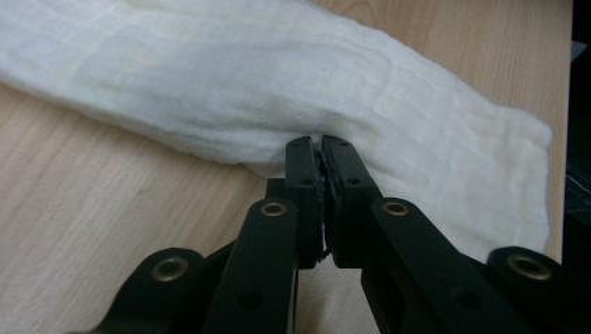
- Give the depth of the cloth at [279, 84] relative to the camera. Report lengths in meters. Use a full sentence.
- In camera coordinates, the cloth at [279, 84] has a depth of 0.093 m.
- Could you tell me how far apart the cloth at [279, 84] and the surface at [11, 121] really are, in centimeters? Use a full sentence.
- The distance of the cloth at [279, 84] from the surface at [11, 121] is about 8.9 cm.
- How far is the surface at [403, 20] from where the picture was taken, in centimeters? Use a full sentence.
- From the lens, the surface at [403, 20] is about 15.0 cm away.
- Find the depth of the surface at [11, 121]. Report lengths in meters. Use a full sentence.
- The range from the camera to the surface at [11, 121] is 0.098 m.
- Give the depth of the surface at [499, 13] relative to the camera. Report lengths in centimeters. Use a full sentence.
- In camera coordinates, the surface at [499, 13] has a depth of 16.8 cm.
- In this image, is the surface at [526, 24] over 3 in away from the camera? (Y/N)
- Y
